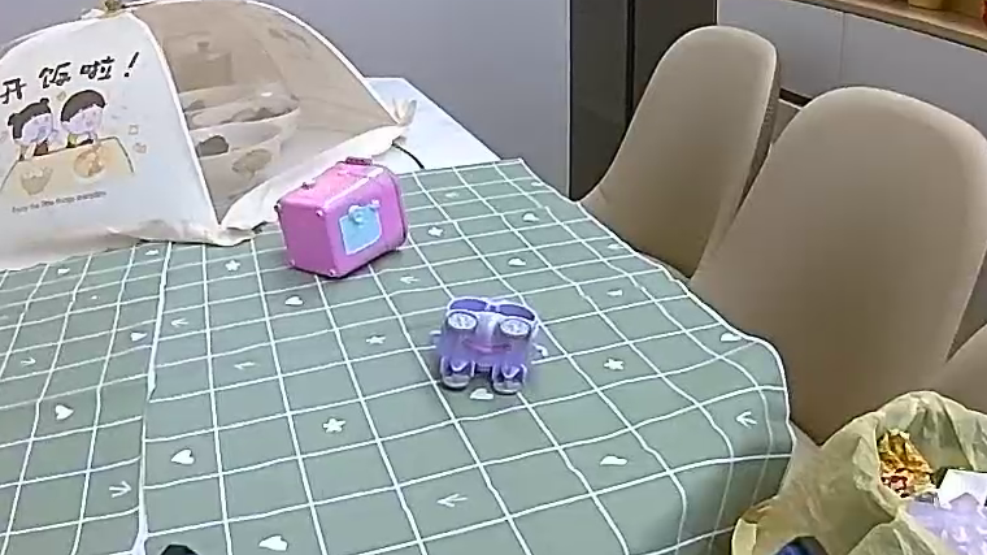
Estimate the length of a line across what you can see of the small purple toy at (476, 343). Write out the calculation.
Actual span ≈ 6.5 cm
Edge pixels: (435, 340), (532, 349)
Span in the image = √((532 − 435)² + (349 − 340)²) = 97 px
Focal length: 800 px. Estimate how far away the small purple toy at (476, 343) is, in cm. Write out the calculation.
Depth = focal length × actual span / span in the image = 800 × 6.5 / 97 = 53.6 cm
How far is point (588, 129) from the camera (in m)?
2.36
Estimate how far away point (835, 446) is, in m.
0.41
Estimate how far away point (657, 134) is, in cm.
142.6
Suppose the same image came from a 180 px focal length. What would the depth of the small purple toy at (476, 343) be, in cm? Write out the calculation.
Depth = focal length × actual span / span in the image = 180 × 6.5 / 97 = 12.1 cm
